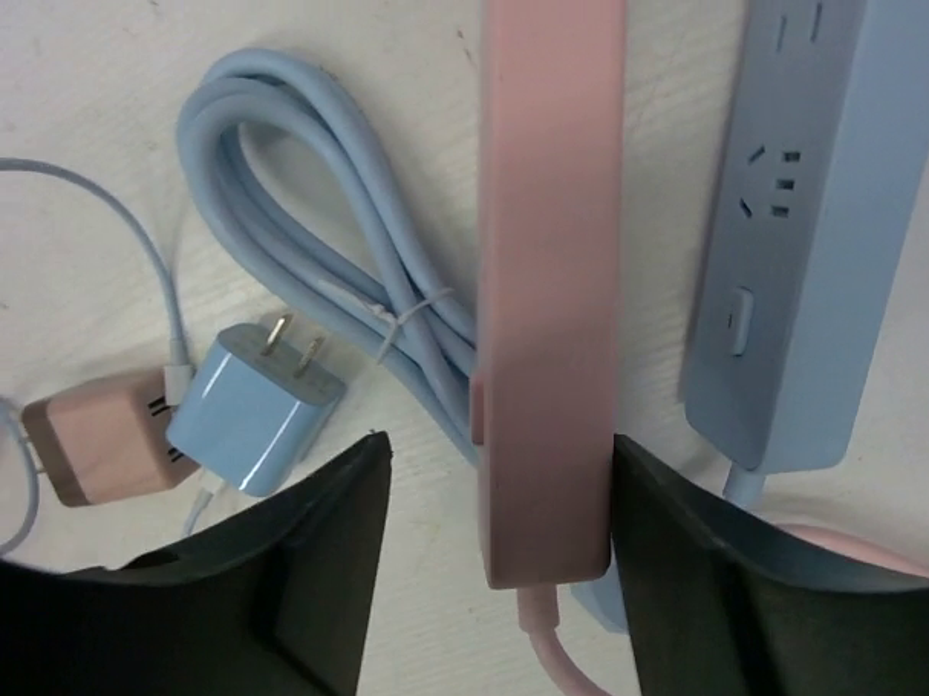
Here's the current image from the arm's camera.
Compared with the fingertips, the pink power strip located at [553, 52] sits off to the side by 0.4 inches right.
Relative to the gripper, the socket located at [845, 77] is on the right.
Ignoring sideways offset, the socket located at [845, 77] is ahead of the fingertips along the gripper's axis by 2.0 inches.
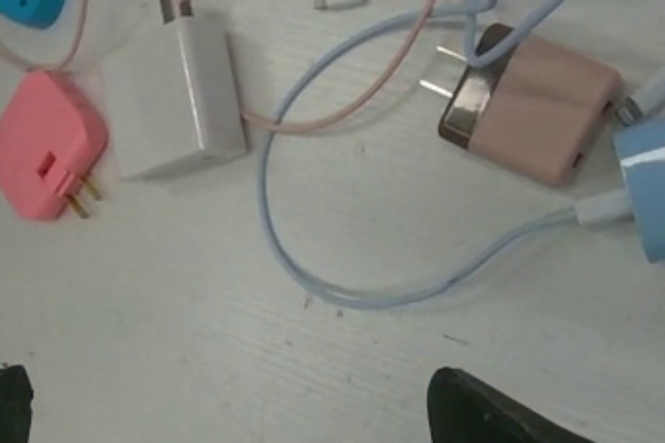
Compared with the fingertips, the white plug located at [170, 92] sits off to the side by 1.0 inches left.
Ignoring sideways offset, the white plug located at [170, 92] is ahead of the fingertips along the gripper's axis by 7.1 inches.
